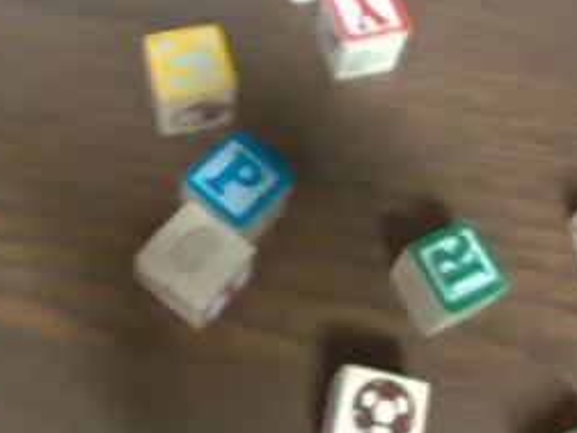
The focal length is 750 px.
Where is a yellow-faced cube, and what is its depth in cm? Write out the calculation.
Pixel: (188, 60)
Edges: (183, 30), (201, 129)
Size in pixels = √((201 - 183)² + (129 - 30)²) = 101 px
Physical size ≈ 4.0 cm
Depth = focal length · physical size / size in pixels = 750 · 4.0 / 101 = 29.7 cm
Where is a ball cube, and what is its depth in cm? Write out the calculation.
Pixel: (376, 404)
Edges: (326, 414), (423, 430)
Size in pixels = √((423 - 326)² + (430 - 414)²) = 98 px
Physical size ≈ 3.3 cm
Depth = focal length · physical size / size in pixels = 750 · 3.3 / 98 = 25.3 cm
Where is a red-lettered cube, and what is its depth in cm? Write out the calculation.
Pixel: (362, 12)
Edges: (319, 34), (409, 17)
Size in pixels = √((409 - 319)² + (34 - 17)²) = 92 px
Physical size ≈ 3.9 cm
Depth = focal length · physical size / size in pixels = 750 · 3.9 / 92 = 31.8 cm
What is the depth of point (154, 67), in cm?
28.7
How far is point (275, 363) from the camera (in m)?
0.277
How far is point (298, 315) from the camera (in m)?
0.286
